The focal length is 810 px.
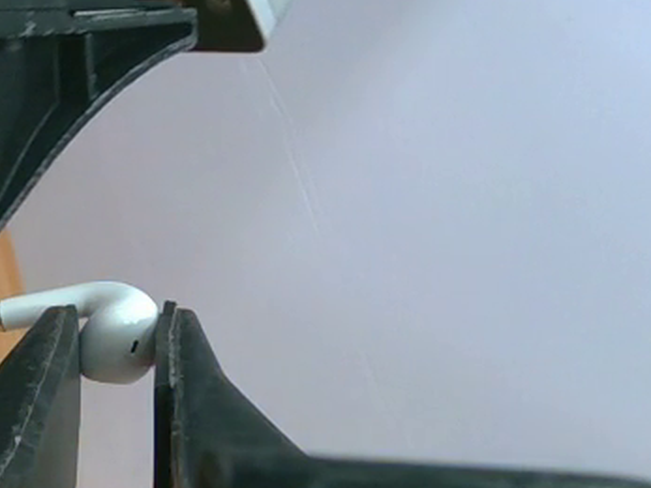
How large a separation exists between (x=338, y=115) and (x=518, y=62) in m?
0.121

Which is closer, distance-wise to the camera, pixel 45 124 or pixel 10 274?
pixel 45 124

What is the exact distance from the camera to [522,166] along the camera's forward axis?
0.568 m

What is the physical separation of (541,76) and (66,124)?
1.437 ft

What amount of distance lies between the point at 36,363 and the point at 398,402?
0.475 metres

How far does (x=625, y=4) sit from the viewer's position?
56.8cm

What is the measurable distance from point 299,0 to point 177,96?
0.374ft

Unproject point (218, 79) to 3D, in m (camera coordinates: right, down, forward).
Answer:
(-0.081, -0.124, 0.606)

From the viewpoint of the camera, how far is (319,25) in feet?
1.964

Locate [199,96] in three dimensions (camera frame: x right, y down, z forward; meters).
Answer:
(-0.096, -0.112, 0.606)

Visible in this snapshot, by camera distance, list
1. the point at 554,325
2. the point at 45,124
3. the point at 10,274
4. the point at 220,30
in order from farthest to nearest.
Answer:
1. the point at 10,274
2. the point at 554,325
3. the point at 220,30
4. the point at 45,124

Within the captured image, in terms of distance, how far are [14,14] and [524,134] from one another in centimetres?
45.4

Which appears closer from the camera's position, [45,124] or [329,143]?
[45,124]

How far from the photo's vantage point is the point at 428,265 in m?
0.572

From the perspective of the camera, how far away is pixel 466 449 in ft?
1.832

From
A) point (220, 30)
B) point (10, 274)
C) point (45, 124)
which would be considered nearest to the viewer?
point (45, 124)

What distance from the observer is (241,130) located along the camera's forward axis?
1.968ft

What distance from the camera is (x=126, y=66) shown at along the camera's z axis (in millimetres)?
199

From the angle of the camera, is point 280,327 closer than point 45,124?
No

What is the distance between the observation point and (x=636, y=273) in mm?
554

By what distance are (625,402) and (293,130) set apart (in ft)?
0.902

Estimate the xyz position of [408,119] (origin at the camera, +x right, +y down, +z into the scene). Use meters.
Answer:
(0.053, -0.086, 0.582)

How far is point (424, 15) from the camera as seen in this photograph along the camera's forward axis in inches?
23.12
